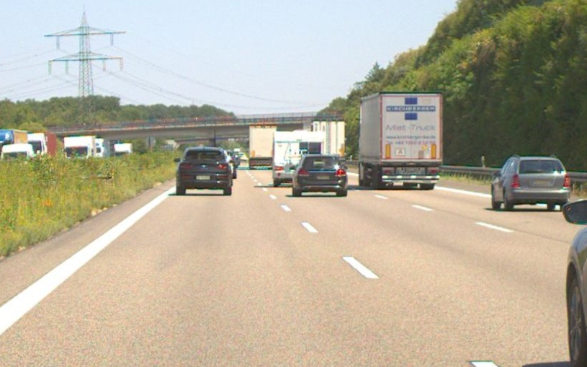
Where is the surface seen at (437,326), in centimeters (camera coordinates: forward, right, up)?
(2184, 127, -125)

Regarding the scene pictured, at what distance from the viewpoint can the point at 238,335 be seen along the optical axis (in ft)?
66.0

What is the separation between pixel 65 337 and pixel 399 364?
335cm

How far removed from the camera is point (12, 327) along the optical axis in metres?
20.7

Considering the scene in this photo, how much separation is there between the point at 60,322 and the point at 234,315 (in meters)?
2.02

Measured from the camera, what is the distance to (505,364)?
17546mm

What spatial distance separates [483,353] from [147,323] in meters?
4.11

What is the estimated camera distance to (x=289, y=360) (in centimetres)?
1811

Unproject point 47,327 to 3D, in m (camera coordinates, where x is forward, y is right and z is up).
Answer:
(20.84, -2.08, -1.21)

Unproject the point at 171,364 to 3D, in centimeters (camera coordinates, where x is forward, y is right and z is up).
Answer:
(1760, -87, -128)

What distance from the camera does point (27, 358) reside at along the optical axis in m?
18.0

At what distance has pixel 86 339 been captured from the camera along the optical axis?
65.1 ft

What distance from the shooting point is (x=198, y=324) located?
71.7 feet

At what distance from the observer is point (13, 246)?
1340 inches

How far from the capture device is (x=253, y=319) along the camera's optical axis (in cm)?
2216
